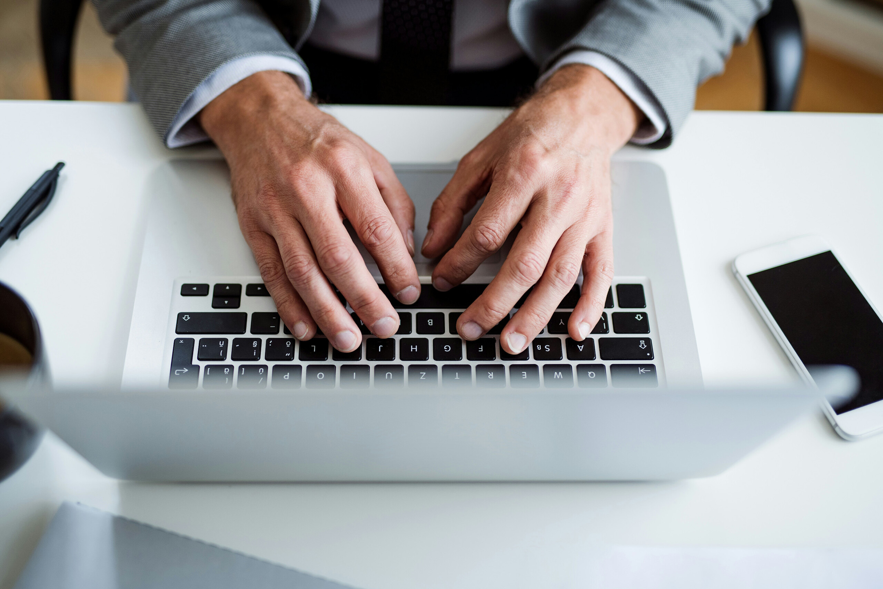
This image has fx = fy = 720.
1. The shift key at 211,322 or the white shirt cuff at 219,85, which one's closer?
the shift key
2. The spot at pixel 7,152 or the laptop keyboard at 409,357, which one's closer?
the laptop keyboard at 409,357
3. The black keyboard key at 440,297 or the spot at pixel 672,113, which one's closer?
the black keyboard key at 440,297
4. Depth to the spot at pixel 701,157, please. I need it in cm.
48.0 cm
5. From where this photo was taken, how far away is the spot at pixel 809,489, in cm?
36.0 cm
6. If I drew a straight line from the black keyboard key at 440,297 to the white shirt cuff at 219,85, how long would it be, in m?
0.205 m
